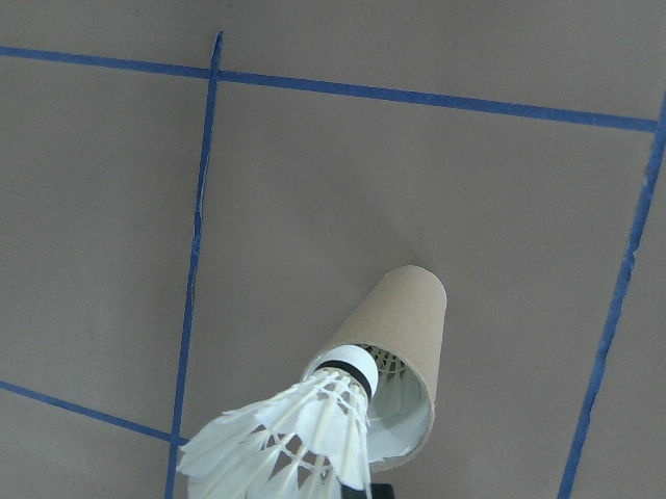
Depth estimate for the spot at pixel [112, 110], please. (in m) 0.498
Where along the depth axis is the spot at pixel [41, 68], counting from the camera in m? 0.511
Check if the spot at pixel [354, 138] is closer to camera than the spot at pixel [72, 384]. yes
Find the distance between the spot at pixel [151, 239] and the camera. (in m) 0.509
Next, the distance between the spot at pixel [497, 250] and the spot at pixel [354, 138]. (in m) 0.161
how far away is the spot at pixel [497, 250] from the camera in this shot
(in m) 0.426
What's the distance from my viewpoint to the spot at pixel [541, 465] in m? 0.443
